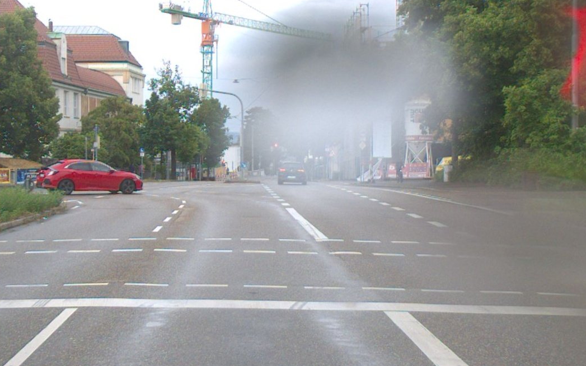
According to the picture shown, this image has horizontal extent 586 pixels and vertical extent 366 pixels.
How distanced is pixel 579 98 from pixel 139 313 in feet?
122

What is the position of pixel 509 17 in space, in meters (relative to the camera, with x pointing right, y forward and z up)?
(10.82, 45.78, 7.94)

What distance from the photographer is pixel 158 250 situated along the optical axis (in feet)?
46.3

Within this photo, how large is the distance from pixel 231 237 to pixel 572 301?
8032mm

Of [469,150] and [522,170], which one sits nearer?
[522,170]

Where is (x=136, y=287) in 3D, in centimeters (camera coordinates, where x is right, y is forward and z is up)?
(-178, 1025, -113)

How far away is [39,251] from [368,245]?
5.59 metres

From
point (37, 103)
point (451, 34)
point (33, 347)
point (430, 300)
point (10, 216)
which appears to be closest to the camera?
point (33, 347)

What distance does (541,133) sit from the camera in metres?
42.2

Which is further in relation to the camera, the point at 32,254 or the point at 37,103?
the point at 37,103

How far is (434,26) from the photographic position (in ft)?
178

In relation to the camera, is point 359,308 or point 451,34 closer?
point 359,308

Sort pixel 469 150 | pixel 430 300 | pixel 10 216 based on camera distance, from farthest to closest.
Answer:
1. pixel 469 150
2. pixel 10 216
3. pixel 430 300

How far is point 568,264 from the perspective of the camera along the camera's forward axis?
44.5 ft

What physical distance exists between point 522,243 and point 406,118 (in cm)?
6237

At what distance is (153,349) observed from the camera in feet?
23.2

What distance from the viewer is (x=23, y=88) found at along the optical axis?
63680 millimetres

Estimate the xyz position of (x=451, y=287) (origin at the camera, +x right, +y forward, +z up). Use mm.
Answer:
(1872, 10818, -1177)

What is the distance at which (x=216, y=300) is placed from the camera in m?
9.43

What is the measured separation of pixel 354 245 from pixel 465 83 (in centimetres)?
3632

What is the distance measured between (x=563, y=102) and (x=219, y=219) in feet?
79.7

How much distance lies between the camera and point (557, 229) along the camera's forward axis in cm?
2078

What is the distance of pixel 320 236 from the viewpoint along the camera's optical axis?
17.4m
